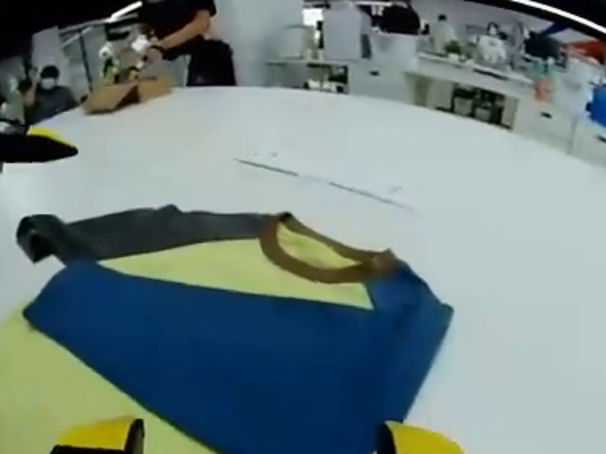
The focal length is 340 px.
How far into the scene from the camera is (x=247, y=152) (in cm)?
56.3

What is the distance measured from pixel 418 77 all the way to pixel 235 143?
2209 millimetres

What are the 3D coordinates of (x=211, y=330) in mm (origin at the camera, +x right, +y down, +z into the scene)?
(-66, 75, 234)

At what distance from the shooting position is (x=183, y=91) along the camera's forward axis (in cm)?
128.5

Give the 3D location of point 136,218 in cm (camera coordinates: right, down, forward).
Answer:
(-20.1, -1.4, 37.8)

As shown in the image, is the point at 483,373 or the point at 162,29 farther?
the point at 162,29

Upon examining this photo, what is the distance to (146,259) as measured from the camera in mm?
307

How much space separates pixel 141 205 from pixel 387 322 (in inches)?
13.46

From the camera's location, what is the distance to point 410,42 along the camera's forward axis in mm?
2057

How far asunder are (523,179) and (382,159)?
0.260m

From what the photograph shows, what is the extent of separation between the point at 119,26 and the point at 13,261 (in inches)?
245.93

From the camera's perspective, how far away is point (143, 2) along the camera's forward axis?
4.092 feet

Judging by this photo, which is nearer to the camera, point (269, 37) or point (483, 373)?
point (483, 373)

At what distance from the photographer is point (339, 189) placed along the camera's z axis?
1.433ft

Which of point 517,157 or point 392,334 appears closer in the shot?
point 392,334

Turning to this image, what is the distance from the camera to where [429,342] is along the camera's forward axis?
0.709 ft

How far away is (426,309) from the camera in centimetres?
24.6

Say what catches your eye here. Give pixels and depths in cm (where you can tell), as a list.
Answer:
- garment (205, 382): 19.5 cm
- table (558, 288)
